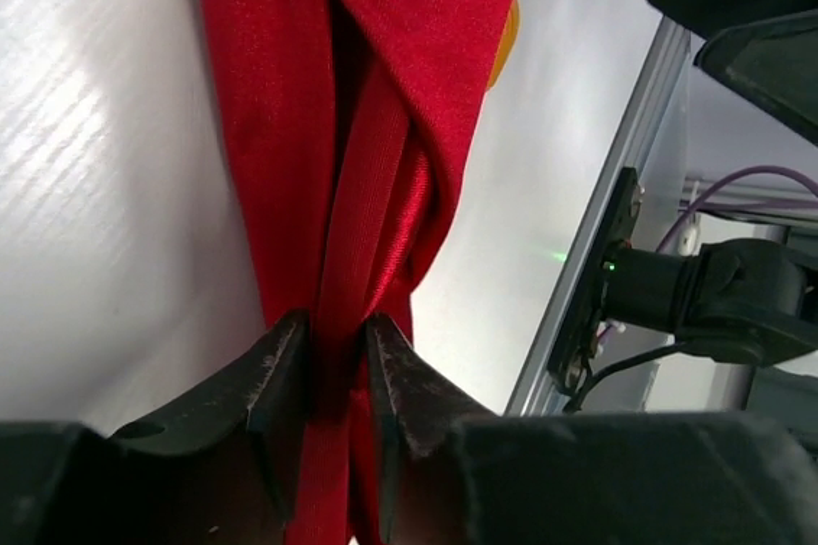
- What about the red napkin near <357, 13>, within 5 in of the jaw tips?
- yes
